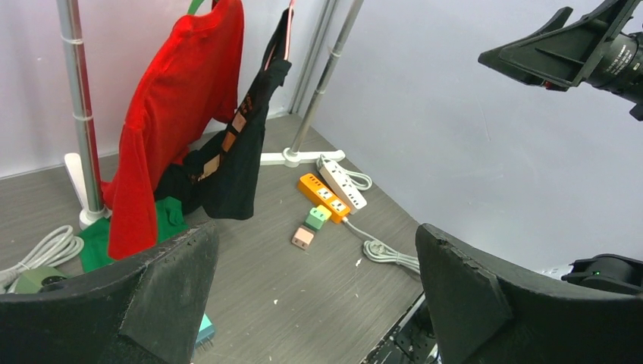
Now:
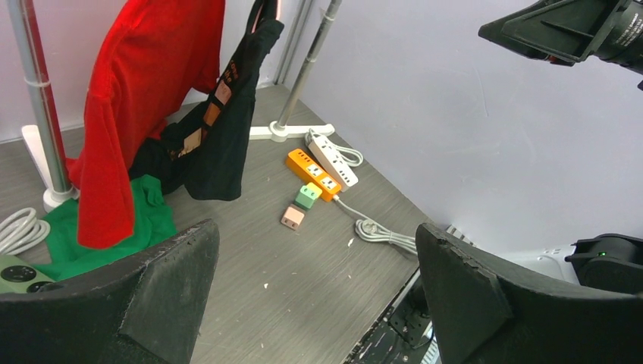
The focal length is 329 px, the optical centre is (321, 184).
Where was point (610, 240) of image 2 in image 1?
[606, 260]
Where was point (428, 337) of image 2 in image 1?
[434, 356]
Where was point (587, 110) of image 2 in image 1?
[584, 134]
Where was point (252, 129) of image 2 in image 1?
[265, 155]
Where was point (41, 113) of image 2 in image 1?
[83, 142]
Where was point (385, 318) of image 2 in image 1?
[391, 337]
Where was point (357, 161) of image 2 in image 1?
[366, 185]
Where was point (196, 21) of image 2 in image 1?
[216, 61]
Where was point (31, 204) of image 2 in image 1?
[69, 222]
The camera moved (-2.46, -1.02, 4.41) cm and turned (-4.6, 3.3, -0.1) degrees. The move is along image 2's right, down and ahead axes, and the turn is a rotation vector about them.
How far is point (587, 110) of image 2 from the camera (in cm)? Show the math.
In image 1: (584, 134)
Lens distortion: small
Without the rotation = (584, 134) rotated by (4.6, -3.3, 0.1) degrees = (558, 110)
Parallax in x = 558 − 587 = -29 px
Pixels from centre = 558 − 321 = 237 px
Depth = (focal length × move right − pixels from centre × move ahead) / parallax = (329 × (-2.46) − 237 × 4.41) / (-29) = (-809.34 − 1045.17) / (-29) = -1854.51 / (-29) = 63.9 cm
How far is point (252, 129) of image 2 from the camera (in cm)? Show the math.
In image 1: (265, 155)
Lens distortion: small
Without the rotation = (265, 155) rotated by (4.6, -3.3, 0.1) degrees = (245, 128)
Parallax in x = 245 − 252 = -7 px, too small to triangulate
Depth by eye ≈ 86.4 cm
